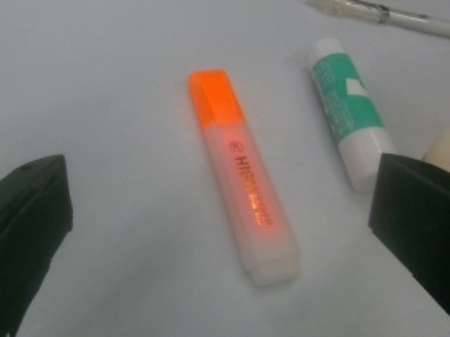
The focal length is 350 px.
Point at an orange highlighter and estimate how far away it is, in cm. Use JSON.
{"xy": [260, 225], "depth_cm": 15.2}
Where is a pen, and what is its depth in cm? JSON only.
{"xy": [335, 5], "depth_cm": 26.9}
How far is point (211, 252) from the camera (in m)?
0.157
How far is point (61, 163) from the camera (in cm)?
8.8
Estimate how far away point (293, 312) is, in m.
0.146
